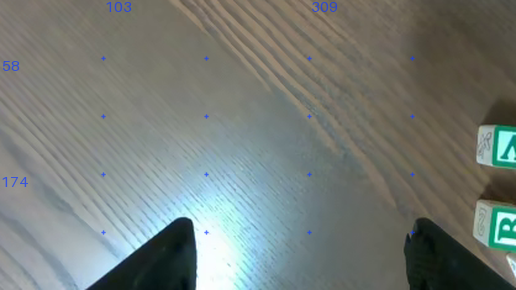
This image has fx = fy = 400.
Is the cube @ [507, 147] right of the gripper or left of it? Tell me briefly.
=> Right, as far as I can tell.
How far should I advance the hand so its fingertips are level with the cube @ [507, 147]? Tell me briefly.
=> 17.7 centimetres from the fingertips.
